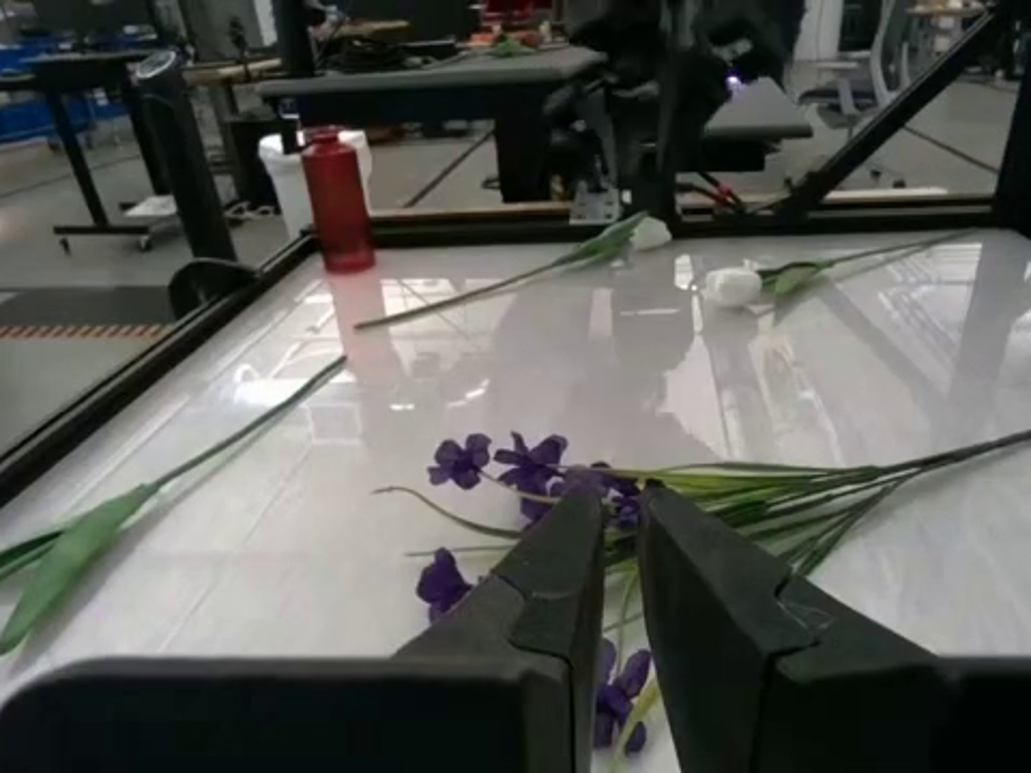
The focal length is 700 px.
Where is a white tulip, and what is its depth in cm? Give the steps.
Pixel: (731, 282)
Opposite edges: (705, 287), (761, 287)
Size in pixels = 761 - 705 = 56 px
Physical size ≈ 4.4 cm
Depth = focal length × physical size / size in pixels = 700 × 4.4 / 56 = 55.0 cm
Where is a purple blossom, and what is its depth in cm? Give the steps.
Pixel: (458, 460)
Opposite edges: (434, 456), (485, 463)
Size in pixels = √((485 - 434)² + (463 - 456)²) = 51 px
Physical size ≈ 2.3 cm
Depth = focal length × physical size / size in pixels = 700 × 2.3 / 51 = 31.6 cm
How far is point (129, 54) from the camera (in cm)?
359.4
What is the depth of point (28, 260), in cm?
374.7
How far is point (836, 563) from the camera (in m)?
0.30
